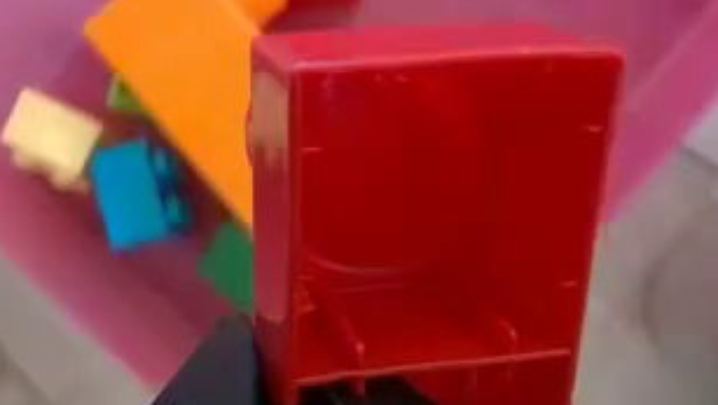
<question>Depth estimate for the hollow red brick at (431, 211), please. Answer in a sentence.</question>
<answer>From the lens, the hollow red brick at (431, 211) is about 0.101 m away.</answer>
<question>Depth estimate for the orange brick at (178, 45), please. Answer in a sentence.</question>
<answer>From the lens, the orange brick at (178, 45) is about 0.221 m away.</answer>
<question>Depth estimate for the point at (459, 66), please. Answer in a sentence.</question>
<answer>From the lens, the point at (459, 66) is about 0.080 m away.</answer>
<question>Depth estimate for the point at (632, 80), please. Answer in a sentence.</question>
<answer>From the lens, the point at (632, 80) is about 0.278 m away.</answer>
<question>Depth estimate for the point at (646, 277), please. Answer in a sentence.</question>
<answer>From the lens, the point at (646, 277) is about 0.271 m away.</answer>
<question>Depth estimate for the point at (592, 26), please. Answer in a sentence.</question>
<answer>From the lens, the point at (592, 26) is about 0.280 m away.</answer>
